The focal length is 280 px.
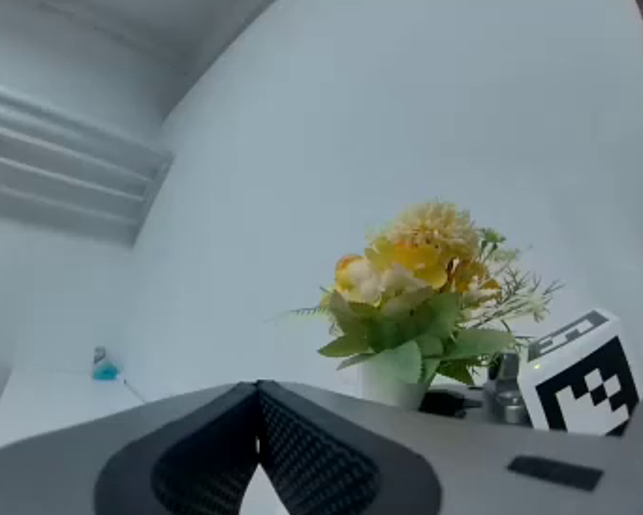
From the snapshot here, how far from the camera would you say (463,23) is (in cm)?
50.6

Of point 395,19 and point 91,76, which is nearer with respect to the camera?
point 395,19

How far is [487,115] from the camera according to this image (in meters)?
0.473

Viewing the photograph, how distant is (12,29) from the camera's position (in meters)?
0.717

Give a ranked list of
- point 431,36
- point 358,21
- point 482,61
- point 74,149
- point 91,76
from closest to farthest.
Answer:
point 482,61
point 431,36
point 358,21
point 74,149
point 91,76

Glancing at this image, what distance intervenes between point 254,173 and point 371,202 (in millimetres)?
425

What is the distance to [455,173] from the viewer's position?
50.1 centimetres

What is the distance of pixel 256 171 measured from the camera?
841mm

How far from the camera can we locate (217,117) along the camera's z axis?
1.064 metres

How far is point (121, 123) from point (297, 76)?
130.6cm

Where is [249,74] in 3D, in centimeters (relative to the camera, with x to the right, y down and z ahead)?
(-25.7, -73.3, 97.1)

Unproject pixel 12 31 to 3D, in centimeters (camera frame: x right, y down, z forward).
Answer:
(-173.4, -136.4, 72.0)

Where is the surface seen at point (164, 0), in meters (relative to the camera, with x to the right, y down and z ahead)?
(-0.954, -1.755, 1.276)

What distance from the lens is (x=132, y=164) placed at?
4.145 feet

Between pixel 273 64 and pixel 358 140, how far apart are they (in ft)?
1.791

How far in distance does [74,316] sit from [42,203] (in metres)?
0.657

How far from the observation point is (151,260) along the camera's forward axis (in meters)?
1.224

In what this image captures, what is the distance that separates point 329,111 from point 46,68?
1758 millimetres

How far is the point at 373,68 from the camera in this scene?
2.090 feet

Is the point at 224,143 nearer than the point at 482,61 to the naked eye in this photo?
No

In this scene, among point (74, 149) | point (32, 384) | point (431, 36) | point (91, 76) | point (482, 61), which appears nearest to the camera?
point (482, 61)

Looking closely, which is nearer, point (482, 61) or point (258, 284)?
point (482, 61)

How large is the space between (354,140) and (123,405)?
1.289 meters
